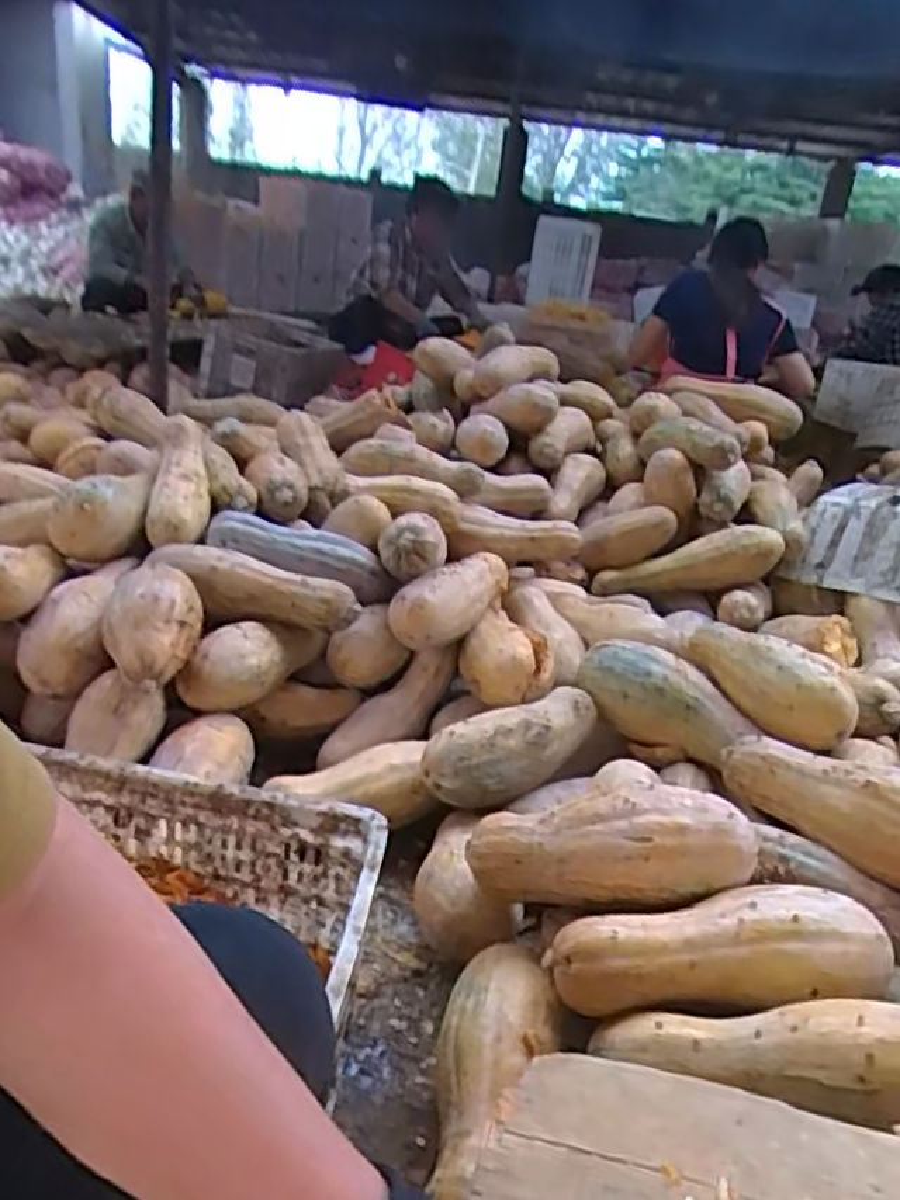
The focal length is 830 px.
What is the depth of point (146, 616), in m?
1.061
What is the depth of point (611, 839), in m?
0.862
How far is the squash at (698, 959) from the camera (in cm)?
83.2
